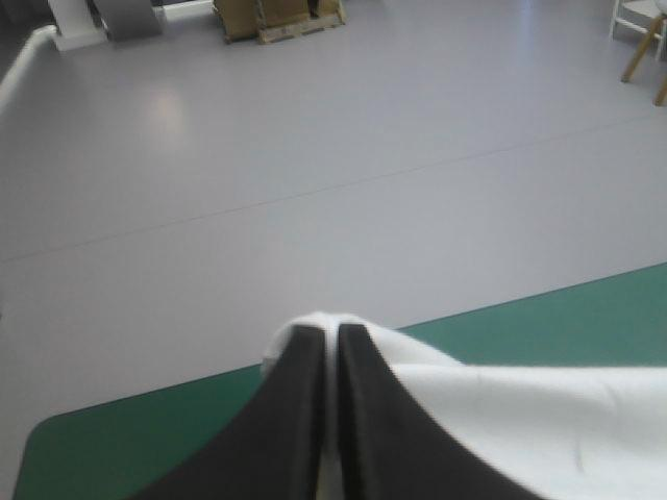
Q1. What distance is pixel (x=449, y=324) from the camera at? Use meters. Reply in plain English.
A1. Approximately 0.766 meters.

Q2. At what distance from the camera does pixel (x=492, y=318) appear? Use meters. Reply in plain English.
A2. Pixel (x=492, y=318) sits about 0.765 meters away.

Q3. Pixel (x=479, y=330) or pixel (x=132, y=467), farther from camera? Reply in plain English.
A3. Pixel (x=479, y=330).

Q4. What is the distance between the camera and pixel (x=126, y=448)? Use meters. Reply in plain English.
A4. Maybe 0.670 meters.

Q5. Tell me the distance between the camera and pixel (x=470, y=352). Use meters. Reply in plain English.
A5. Close to 0.722 meters.

Q6. Tell me how far it is between pixel (x=470, y=352) and pixel (x=132, y=467). Use meters. Reply in plain English.
A6. Roughly 0.464 meters.

